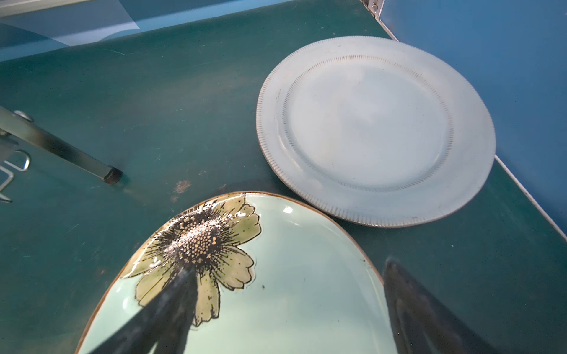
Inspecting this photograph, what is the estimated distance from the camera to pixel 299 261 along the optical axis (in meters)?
0.152

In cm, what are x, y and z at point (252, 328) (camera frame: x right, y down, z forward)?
(-2.2, 10.6, 13.9)

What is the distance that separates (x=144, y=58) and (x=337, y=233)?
34.5 cm

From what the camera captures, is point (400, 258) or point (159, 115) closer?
point (400, 258)

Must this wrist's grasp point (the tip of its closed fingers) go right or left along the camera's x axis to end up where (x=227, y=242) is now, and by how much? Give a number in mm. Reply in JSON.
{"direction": "left", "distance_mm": 46}

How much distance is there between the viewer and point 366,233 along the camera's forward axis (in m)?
0.169

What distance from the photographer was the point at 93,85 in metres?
0.271

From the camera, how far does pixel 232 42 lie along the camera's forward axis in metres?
0.301

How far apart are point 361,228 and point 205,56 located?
0.293 metres

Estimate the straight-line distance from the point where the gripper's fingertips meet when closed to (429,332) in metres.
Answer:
0.056

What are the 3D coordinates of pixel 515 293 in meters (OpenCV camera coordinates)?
(0.172, 0.090, 0.148)

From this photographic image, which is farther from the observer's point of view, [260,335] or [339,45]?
[339,45]

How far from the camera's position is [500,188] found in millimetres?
182

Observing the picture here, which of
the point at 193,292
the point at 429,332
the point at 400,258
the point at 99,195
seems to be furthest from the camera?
the point at 99,195

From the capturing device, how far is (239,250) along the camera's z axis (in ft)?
0.517

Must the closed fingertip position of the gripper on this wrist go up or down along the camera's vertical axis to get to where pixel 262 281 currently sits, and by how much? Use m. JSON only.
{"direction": "down", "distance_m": 0.031}

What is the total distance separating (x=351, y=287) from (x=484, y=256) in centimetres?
11.7

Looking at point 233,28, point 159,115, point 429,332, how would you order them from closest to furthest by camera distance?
point 429,332 < point 159,115 < point 233,28

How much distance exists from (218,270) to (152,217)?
3.29 inches

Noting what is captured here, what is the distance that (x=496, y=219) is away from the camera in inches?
6.79

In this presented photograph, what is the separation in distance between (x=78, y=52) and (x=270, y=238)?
0.408 meters

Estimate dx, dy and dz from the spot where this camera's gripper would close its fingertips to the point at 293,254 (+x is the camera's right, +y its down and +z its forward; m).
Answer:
(0.007, 0.014, 0.059)

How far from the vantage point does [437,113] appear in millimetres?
213

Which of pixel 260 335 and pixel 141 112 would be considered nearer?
pixel 260 335

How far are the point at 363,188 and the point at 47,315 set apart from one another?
0.879 ft

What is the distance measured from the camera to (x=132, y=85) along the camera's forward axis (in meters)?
0.268

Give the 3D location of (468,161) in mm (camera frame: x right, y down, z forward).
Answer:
(166, -3, 178)
